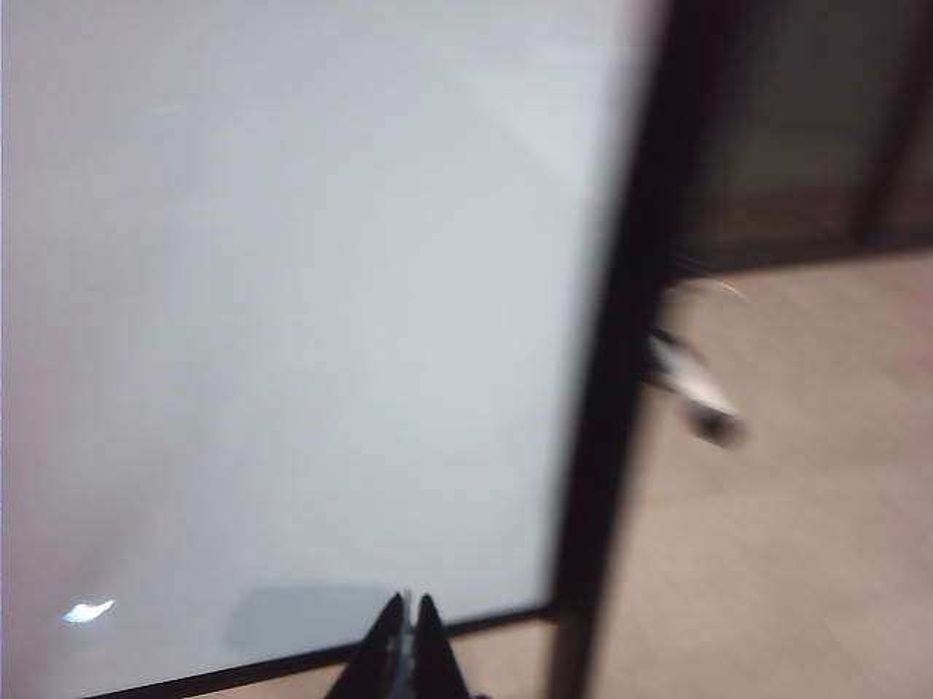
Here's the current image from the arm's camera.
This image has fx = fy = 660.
Prompt: how far left-right is the whiteboard near (302, 232) relative to the hand
Answer in mm. No need to be exact.
Response: Left: 59mm

Prompt: Is the whiteboard near (302, 232) beyond where the jaws end up after a 400mm advance along their pointing direction?
Response: No

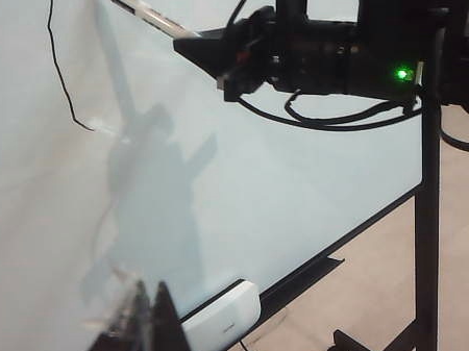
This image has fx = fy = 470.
Prompt: how far left-right is the whiteboard near (1, 215) relative to the hand
Answer in mm. No need to be exact.
Response: Left: 177mm

Prompt: Is the whiteboard near (1, 215) beyond where the jaws end up after a 200mm advance along their pointing direction?
Response: Yes

